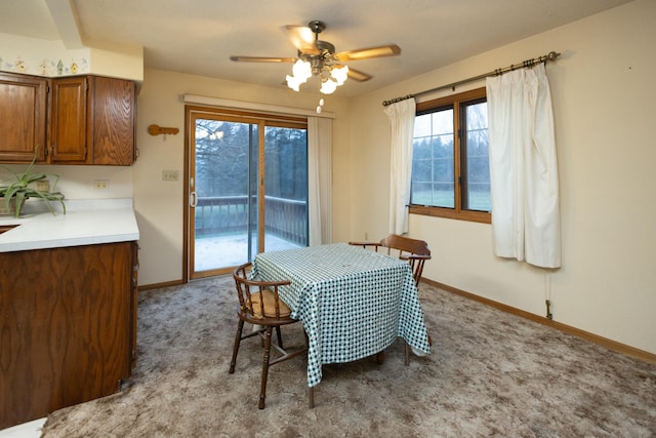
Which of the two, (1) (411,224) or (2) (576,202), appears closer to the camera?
(2) (576,202)

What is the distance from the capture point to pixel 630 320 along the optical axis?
2369mm

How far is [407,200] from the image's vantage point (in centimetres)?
402

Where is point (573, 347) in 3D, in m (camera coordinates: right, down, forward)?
(1.84, 0.96, 2.46)

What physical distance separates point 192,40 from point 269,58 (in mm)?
1011

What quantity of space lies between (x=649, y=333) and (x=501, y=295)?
3.47 ft

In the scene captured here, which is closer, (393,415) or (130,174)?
(393,415)

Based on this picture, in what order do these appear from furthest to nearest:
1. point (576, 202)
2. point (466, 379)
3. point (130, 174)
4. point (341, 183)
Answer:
point (341, 183) → point (130, 174) → point (576, 202) → point (466, 379)

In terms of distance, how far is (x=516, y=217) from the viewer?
2930mm

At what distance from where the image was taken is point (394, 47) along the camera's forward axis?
216cm

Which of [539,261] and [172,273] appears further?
[172,273]

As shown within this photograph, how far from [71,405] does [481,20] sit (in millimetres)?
3742

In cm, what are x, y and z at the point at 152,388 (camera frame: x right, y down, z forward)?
(-105, 101, 195)

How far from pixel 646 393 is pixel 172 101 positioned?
4720 millimetres

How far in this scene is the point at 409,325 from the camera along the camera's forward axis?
2068 millimetres

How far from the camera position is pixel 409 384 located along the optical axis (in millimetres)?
1988

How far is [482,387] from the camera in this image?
1.96 meters

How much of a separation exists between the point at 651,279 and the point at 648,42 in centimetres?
163

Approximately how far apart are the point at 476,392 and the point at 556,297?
1.42 m

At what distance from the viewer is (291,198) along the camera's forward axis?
4.70 meters

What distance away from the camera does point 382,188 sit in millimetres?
4566

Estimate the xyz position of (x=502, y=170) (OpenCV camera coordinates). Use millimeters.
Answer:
(1610, -444, 3016)

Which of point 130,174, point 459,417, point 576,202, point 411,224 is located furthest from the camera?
point 411,224
